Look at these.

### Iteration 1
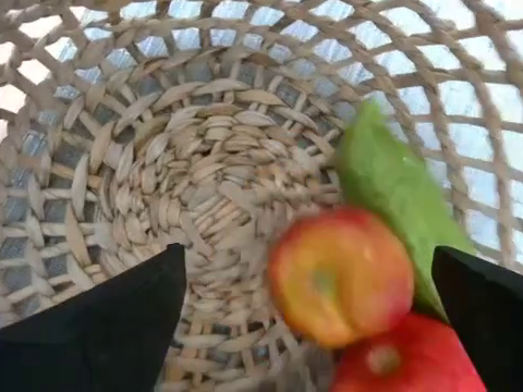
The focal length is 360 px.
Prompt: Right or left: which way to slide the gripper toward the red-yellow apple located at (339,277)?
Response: right

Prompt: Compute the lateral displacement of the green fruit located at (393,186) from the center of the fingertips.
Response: right 46 mm


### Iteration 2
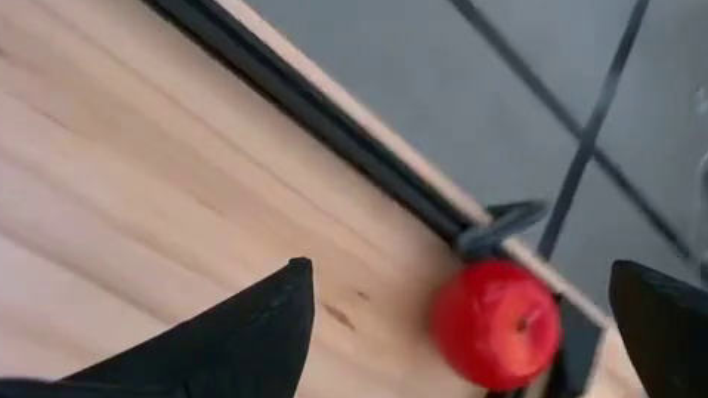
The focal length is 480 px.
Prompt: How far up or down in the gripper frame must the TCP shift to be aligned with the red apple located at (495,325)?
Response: down 119 mm

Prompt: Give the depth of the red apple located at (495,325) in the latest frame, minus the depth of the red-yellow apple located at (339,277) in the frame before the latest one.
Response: 131 mm

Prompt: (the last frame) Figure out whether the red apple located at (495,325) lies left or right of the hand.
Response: right


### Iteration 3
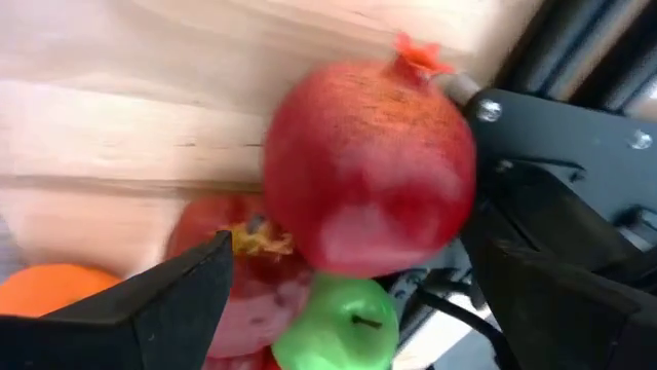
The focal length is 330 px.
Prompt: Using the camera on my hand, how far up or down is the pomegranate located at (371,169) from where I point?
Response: up 26 mm


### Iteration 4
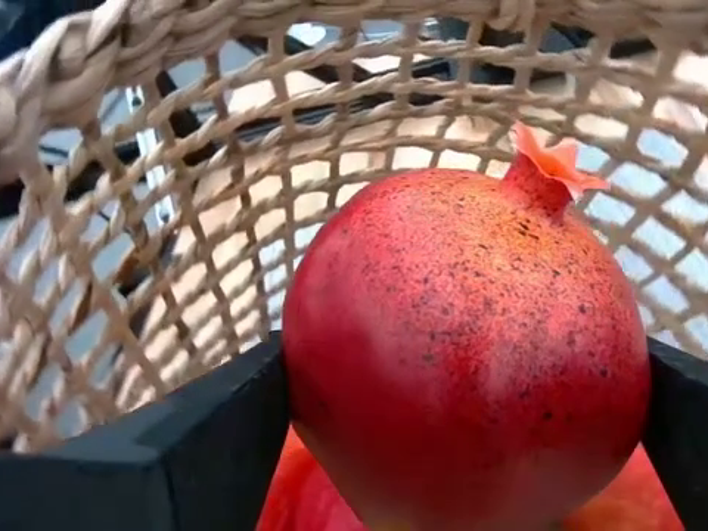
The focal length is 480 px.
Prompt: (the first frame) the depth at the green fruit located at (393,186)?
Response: about 181 mm

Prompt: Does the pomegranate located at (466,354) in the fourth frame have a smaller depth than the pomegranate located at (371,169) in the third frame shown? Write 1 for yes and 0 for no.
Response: 1

